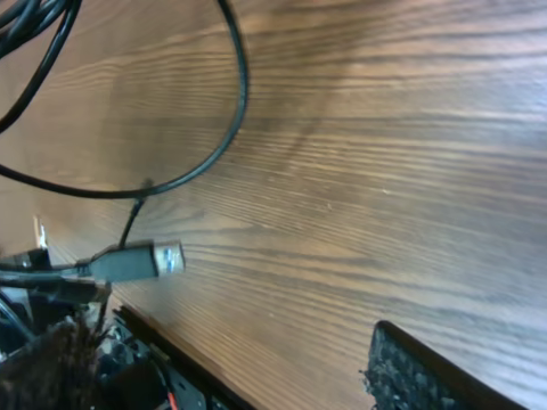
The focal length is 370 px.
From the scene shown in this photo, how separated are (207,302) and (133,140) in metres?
0.206

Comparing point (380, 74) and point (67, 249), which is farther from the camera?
point (67, 249)

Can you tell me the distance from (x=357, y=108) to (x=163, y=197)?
253 mm

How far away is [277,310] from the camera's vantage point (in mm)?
322

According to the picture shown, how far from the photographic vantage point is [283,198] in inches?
11.30

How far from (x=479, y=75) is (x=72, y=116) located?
21.31 inches

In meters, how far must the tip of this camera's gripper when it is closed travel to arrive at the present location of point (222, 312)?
0.301

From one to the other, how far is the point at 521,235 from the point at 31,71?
0.736 meters

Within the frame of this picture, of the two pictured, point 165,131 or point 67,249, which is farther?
point 67,249

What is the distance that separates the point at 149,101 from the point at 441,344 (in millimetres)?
336

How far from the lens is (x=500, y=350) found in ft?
0.686

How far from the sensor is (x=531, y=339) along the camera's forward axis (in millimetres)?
198

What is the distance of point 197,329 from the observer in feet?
1.397

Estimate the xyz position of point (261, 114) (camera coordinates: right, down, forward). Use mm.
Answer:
(-10, -69, 281)

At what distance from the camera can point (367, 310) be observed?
0.853ft

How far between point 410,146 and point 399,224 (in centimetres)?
4.7

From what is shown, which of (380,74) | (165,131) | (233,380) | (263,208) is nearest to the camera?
(380,74)

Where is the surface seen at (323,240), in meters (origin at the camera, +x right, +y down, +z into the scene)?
(0.035, 0.026, 0.271)

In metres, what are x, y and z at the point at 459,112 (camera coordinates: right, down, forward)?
(0.092, -0.047, 0.194)

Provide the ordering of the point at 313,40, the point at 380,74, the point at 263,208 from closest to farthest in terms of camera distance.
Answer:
the point at 380,74 → the point at 313,40 → the point at 263,208

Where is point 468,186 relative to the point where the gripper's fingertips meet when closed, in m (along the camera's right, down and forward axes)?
(0.109, -0.044, 0.105)

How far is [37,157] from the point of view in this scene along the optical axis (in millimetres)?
717

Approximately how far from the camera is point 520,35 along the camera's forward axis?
171 millimetres

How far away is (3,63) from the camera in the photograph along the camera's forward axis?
2.320ft

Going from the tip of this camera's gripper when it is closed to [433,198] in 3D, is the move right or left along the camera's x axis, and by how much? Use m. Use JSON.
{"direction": "right", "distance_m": 0.097}

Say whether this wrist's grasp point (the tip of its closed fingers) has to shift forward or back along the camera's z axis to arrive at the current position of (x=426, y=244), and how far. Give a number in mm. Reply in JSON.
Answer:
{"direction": "forward", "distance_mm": 127}

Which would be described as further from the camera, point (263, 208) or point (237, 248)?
point (237, 248)
